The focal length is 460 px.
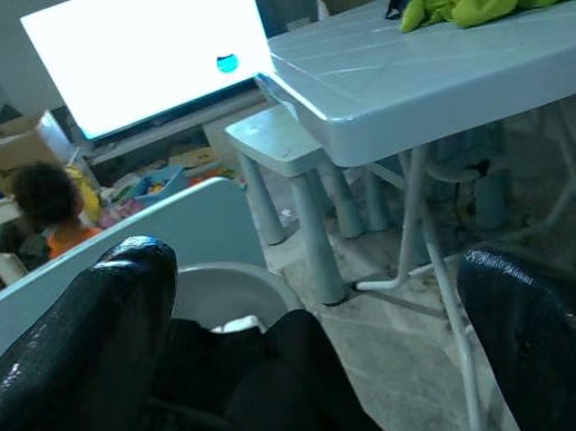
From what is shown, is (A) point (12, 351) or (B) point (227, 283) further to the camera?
(B) point (227, 283)

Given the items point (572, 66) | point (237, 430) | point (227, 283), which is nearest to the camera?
point (237, 430)

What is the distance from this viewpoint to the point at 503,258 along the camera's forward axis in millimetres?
87

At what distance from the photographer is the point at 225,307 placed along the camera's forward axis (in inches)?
21.64

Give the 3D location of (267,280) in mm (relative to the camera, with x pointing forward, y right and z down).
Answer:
(484, -21, 70)

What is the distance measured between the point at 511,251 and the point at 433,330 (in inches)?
43.22

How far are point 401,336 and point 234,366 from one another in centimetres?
84.4

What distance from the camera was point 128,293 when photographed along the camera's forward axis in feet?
0.245

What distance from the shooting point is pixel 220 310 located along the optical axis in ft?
1.817

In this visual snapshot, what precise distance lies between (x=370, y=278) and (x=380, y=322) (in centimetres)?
16.2

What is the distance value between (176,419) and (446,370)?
2.770 feet

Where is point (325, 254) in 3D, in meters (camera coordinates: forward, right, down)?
(1.220, 0.103, 0.107)

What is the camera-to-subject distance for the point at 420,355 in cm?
104.9

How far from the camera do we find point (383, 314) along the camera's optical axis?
1196 mm

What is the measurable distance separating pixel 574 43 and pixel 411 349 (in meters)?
0.849

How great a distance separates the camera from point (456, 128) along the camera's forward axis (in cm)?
37.0

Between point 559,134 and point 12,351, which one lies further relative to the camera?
point 559,134

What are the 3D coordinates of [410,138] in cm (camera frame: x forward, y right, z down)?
(36.9, 9.9, -6.2)

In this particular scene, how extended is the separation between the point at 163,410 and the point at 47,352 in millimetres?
274

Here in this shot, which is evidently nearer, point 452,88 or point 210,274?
point 452,88

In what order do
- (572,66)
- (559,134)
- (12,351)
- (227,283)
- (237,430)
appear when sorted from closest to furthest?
(12,351), (237,430), (572,66), (227,283), (559,134)

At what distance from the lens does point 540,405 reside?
0.237 ft

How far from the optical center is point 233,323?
516mm
